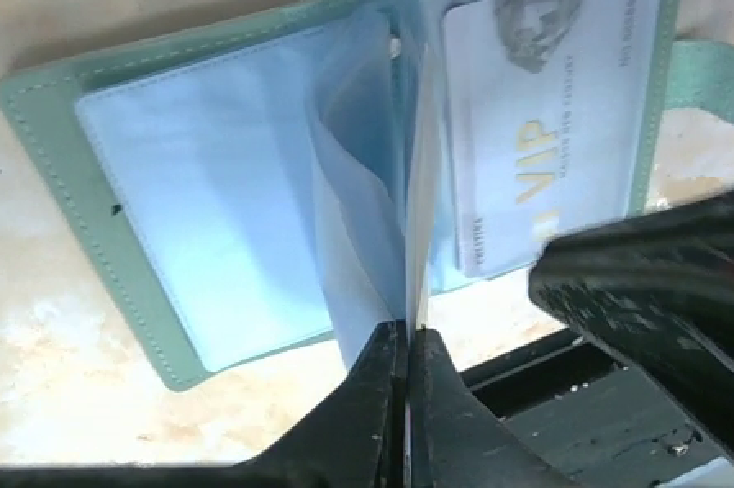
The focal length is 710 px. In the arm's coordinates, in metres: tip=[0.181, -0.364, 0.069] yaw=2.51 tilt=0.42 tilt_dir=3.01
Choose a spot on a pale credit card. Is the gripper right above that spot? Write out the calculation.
Pale credit card: pixel (551, 41)
Spot straight below the gripper: (330, 206)
Gap right in the picture ≈ 0.055 m
Gap up in the picture ≈ 0.042 m
Picture right, in the arm's axes = (cos(yaw), sin(yaw)) = (cos(2.51), sin(2.51)) = (-0.807, 0.590)
Picture up, in the arm's axes = (-sin(yaw), cos(yaw)) = (-0.590, -0.807)
Move = gap right * picture right + gap up * picture up = 0.055 * (-0.807, 0.590) + 0.042 * (-0.590, -0.807) = (-0.069, -0.001) m
Target = tip + move = (0.181, -0.364) + (-0.069, -0.001) = (0.112, -0.365) m
Length of the move = sqrt((-0.069)^2 + (-0.001)^2) = 0.069 m
Lined up (within 0.02 m)? 0.069 >= 0.02, so no
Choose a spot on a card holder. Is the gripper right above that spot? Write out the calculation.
Card holder: pixel (253, 144)
Spot straight below the gripper: (330, 206)
Gap right in the picture ≈ -0.019 m
Gap up in the picture ≈ 0.026 m
Picture right, in the arm's axes = (cos(yaw), sin(yaw)) = (cos(2.51), sin(2.51)) = (-0.807, 0.590)
Picture up, in the arm's axes = (-sin(yaw), cos(yaw)) = (-0.590, -0.807)
Move = gap right * picture right + gap up * picture up = -0.019 * (-0.807, 0.590) + 0.026 * (-0.590, -0.807) = (0.000, -0.032) m
Target = tip + move = (0.181, -0.364) + (0.000, -0.032) = (0.181, -0.396) m
Length of the move = sqrt(0.000^2 + (-0.032)^2) = 0.032 m
Lined up (within 0.02 m)? 0.032 >= 0.02, so no
